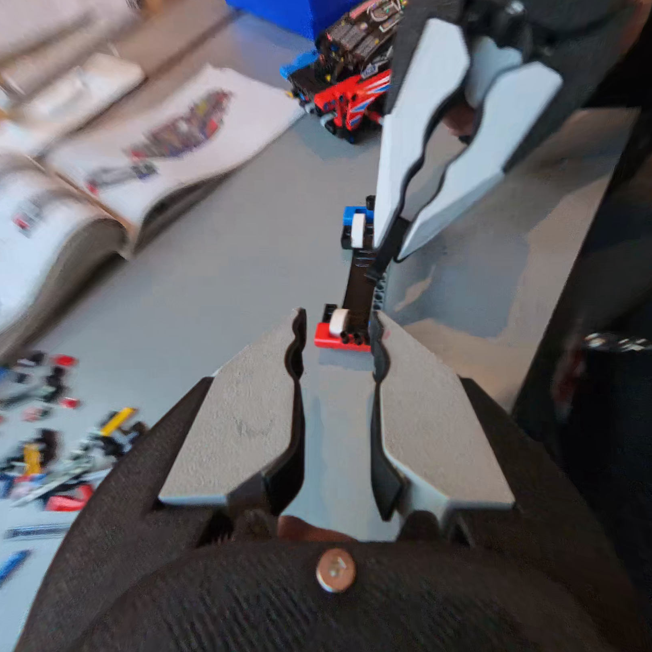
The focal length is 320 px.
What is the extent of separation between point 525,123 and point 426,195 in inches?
5.21

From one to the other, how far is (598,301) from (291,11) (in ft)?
1.71

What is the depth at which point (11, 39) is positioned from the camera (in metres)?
0.37

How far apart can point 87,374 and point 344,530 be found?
223 mm

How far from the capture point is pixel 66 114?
48.3 centimetres

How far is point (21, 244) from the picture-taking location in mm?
286

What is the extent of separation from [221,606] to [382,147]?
7.36 inches

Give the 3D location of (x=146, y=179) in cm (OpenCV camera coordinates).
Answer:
(-17.1, -13.9, 32.6)

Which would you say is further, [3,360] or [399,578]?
[3,360]

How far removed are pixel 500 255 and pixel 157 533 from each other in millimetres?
251

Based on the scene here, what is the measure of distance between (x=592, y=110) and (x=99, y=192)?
1.512 feet

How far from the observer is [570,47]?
0.14 meters

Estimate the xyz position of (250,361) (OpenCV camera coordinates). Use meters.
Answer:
(-0.023, 0.011, 0.101)

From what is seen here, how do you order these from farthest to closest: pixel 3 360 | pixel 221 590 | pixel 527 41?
pixel 3 360 → pixel 527 41 → pixel 221 590

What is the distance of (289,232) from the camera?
0.946 ft

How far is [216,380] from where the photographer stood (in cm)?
9.3

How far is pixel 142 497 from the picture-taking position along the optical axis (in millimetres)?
63

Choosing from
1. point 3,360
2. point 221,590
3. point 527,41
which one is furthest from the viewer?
point 3,360

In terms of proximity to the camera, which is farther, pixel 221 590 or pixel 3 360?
pixel 3 360

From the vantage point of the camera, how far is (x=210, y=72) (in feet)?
1.51

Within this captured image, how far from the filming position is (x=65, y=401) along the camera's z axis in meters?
0.24

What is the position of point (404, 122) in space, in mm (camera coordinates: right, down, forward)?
(39, -99, 162)
